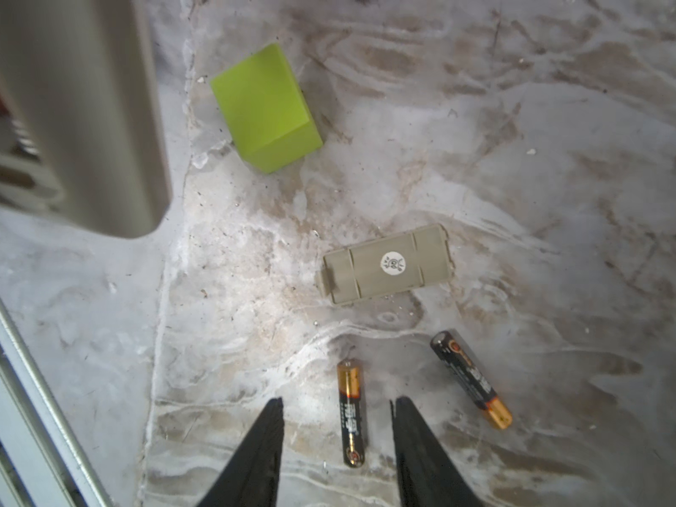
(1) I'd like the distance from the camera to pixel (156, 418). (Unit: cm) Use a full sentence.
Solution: Pixel (156, 418) has a depth from the camera of 15.0 centimeters.
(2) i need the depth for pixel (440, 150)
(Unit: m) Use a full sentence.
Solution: The distance from the camera to pixel (440, 150) is 0.127 meters.
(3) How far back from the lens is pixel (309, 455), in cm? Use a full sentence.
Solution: The camera sees pixel (309, 455) at a depth of 14.1 centimeters.
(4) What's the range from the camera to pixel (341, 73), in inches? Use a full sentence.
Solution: The range from the camera to pixel (341, 73) is 5.1 inches.
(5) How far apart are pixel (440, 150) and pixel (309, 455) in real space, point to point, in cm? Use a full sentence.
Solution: The actual distance between pixel (440, 150) and pixel (309, 455) is close to 14.9 centimeters.
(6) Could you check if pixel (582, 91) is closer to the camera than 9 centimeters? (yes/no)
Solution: no
